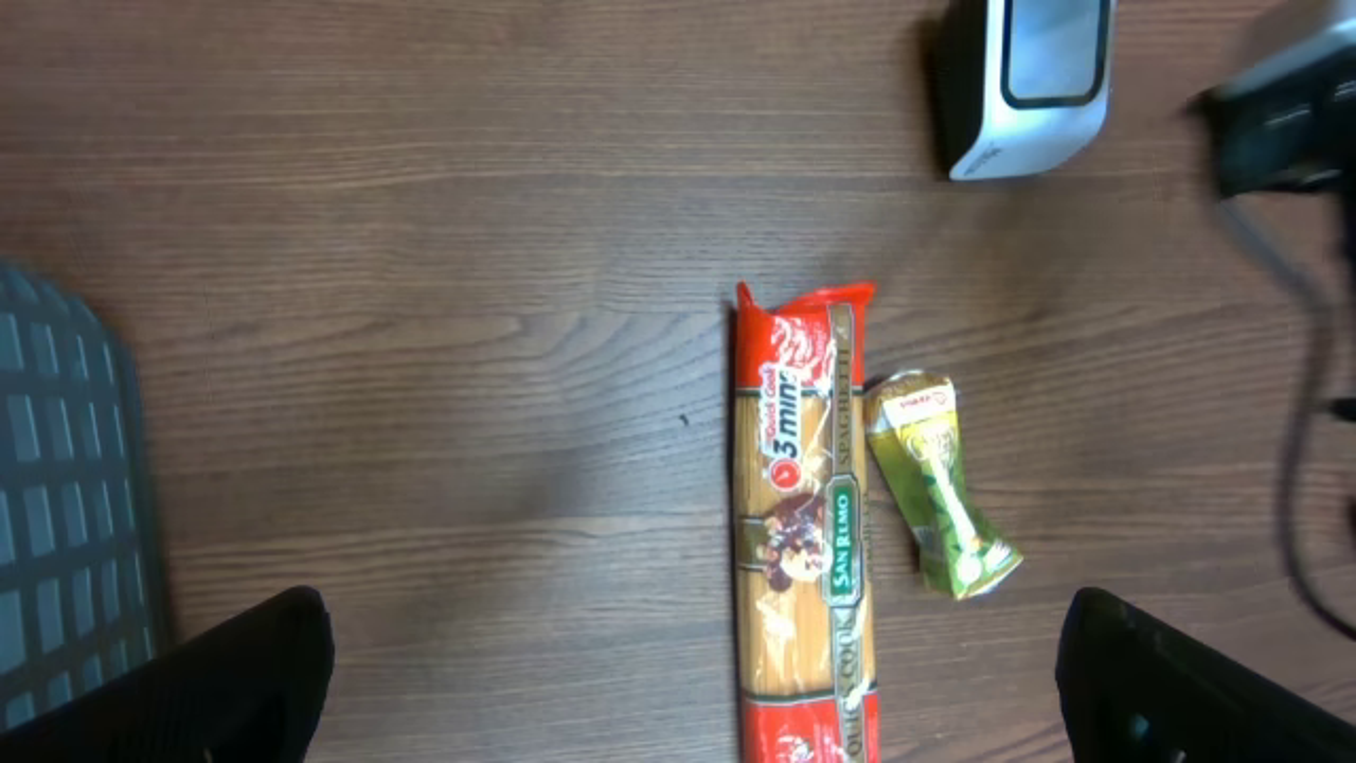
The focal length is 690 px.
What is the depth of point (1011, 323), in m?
0.48
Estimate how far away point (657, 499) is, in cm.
42.9
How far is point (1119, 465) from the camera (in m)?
0.49
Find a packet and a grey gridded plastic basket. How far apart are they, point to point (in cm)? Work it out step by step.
Packet: at (967, 554), depth ≈ 39.8 cm
Grey gridded plastic basket: at (81, 583), depth ≈ 28.3 cm
Offset across the image ≈ 41.5 cm
Depth offset = 39.8 - 28.3 = 11.5 cm
Straight-line distance = sqrt(offset across the image^2 + depth offset^2) = sqrt(41.5^2 + 11.5^2) = 43.1 cm
